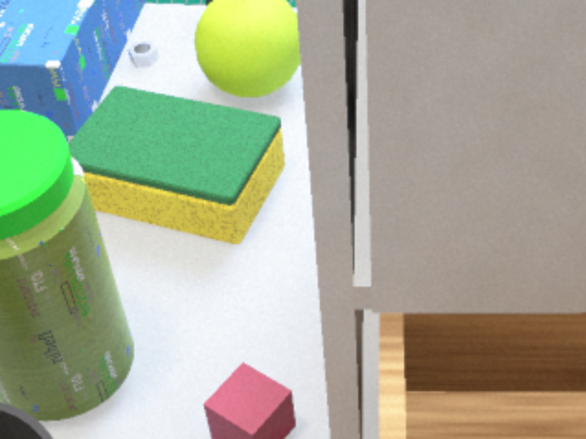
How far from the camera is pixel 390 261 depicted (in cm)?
27.8

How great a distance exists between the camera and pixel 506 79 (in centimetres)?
23.2

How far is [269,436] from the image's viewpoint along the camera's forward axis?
0.411 metres

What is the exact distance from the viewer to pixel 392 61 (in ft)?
0.756

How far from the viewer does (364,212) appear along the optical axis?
327 mm

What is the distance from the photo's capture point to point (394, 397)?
315 mm

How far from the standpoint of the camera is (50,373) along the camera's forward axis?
410 mm

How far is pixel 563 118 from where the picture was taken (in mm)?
239
